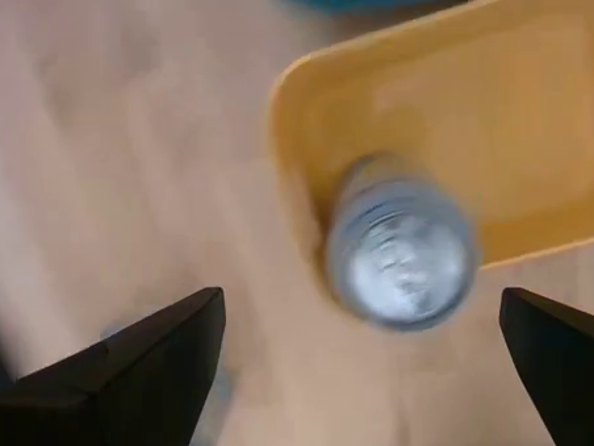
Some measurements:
Q1. please estimate depth for the silver soda can at [400, 253]
Use cm. Just the number.
A1. 16.8

Q2. Estimate the real-world distance between point [551, 51] and the silver soda can at [400, 253]. Use cm. Just the number.
A2. 18.3

Q3. I'd like the distance from the camera to point [380, 125]. Use cm. Just the number.
A3. 27.3

